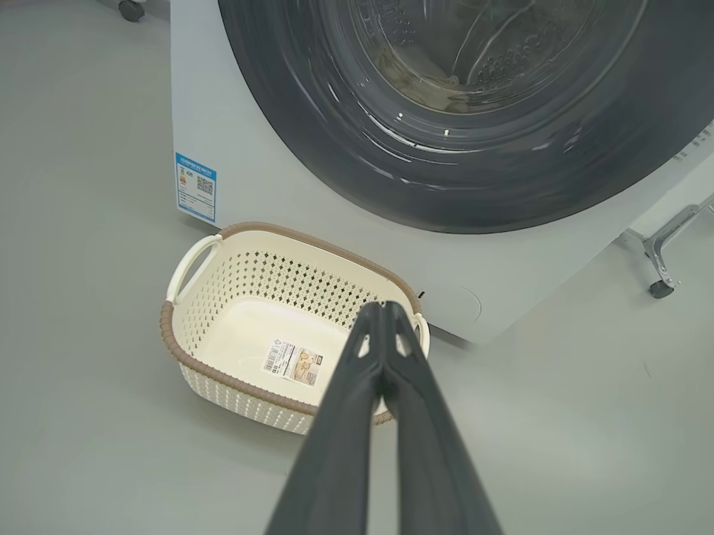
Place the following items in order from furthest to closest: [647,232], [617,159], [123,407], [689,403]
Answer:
[647,232] → [689,403] → [123,407] → [617,159]

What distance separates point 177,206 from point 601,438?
87.5 cm

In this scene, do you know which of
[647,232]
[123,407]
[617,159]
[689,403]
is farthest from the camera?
[647,232]

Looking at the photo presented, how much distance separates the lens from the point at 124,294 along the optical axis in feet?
1.761

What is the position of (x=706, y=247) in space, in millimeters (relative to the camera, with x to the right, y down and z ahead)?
(1515, -87, 1432)

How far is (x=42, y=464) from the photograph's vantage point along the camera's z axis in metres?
0.391

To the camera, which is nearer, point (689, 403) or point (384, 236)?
point (384, 236)

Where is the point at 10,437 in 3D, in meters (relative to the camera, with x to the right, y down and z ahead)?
(-0.373, 0.183, 0.397)

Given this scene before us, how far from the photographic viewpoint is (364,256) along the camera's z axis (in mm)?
564

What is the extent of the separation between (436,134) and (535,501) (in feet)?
1.784

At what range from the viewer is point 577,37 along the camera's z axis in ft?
1.034

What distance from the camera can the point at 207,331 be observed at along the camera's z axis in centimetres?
51.1

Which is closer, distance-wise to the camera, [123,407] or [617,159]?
[617,159]

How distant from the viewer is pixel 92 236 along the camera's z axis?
58.1 cm

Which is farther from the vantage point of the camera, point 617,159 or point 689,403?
point 689,403

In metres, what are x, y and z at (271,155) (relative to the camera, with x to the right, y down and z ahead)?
(-0.113, -0.149, 0.487)

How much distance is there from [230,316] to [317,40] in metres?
0.385

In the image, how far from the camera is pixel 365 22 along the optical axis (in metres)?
0.376

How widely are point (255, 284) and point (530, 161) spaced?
1.349ft

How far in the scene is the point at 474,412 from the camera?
23.01 inches

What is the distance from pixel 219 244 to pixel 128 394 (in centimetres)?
21.3

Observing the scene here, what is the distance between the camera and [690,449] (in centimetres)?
68.1

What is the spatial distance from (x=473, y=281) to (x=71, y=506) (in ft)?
1.773
